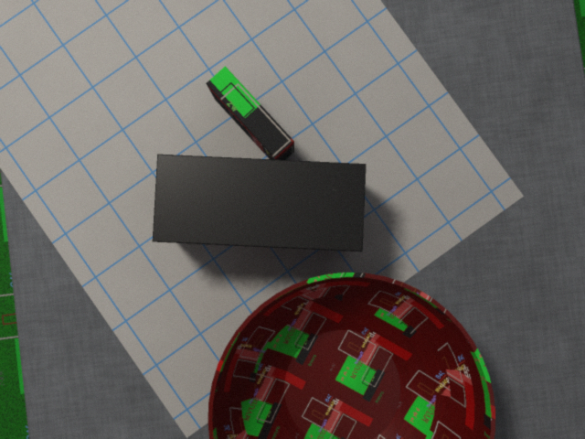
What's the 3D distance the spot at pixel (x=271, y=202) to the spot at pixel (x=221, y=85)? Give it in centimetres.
Roughly 10 centimeters.
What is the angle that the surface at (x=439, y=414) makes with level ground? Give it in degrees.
Roughly 49°.
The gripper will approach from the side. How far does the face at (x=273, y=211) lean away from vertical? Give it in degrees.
Roughly 90°.
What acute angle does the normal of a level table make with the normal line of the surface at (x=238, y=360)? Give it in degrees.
Roughly 61°.
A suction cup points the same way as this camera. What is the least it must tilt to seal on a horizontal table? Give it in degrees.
Roughly 2°.
